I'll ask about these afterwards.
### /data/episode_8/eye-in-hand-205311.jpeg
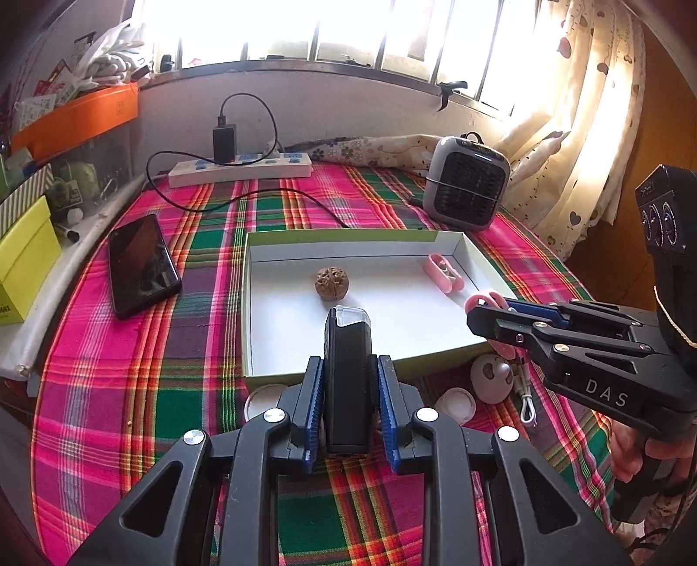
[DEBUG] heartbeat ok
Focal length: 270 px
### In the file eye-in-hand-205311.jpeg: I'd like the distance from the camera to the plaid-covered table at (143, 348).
The plaid-covered table at (143, 348) lies at roughly 6.5 inches from the camera.

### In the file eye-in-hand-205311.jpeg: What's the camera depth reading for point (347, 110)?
The photo places point (347, 110) at a depth of 18.3 inches.

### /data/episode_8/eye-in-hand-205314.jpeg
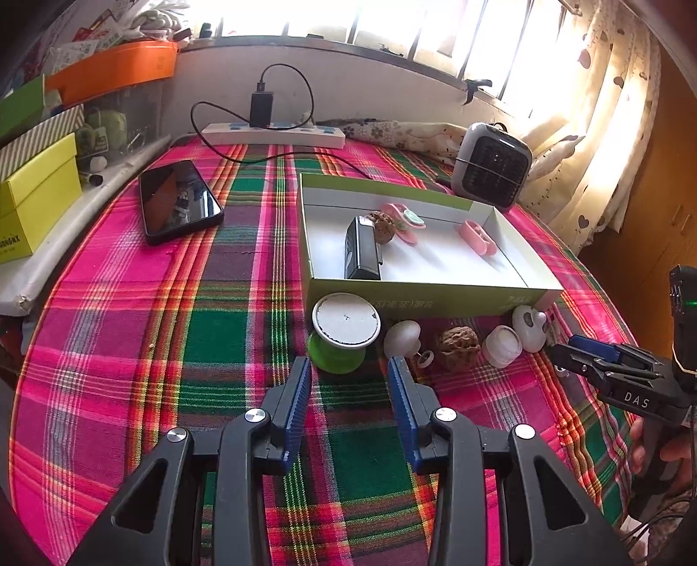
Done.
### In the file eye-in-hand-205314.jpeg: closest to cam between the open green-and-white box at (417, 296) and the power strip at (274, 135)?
Between the open green-and-white box at (417, 296) and the power strip at (274, 135), the one more in the foreground is the open green-and-white box.

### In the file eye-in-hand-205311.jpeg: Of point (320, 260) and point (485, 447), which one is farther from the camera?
Given point (485, 447) and point (320, 260), the farther one from the lens is point (320, 260).

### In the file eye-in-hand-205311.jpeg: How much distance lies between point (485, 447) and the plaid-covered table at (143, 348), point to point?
Measured in 3D, the distance from point (485, 447) to the plaid-covered table at (143, 348) is 9.0 inches.

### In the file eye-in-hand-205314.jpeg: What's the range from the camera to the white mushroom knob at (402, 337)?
The photo places the white mushroom knob at (402, 337) at a depth of 5.6 inches.

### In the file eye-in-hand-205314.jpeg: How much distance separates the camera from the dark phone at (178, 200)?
The dark phone at (178, 200) is at a depth of 8.2 inches.

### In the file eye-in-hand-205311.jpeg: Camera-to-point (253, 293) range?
The camera depth at point (253, 293) is 8.8 inches.

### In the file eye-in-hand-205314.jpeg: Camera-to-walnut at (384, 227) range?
The range from the camera to the walnut at (384, 227) is 8.5 inches.

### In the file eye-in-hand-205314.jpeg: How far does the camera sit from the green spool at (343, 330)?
Measured from the camera, the green spool at (343, 330) is 4.9 inches away.

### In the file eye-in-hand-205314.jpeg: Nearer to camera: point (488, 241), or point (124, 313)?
Measured from the camera, the closer of point (488, 241) and point (124, 313) is point (124, 313).

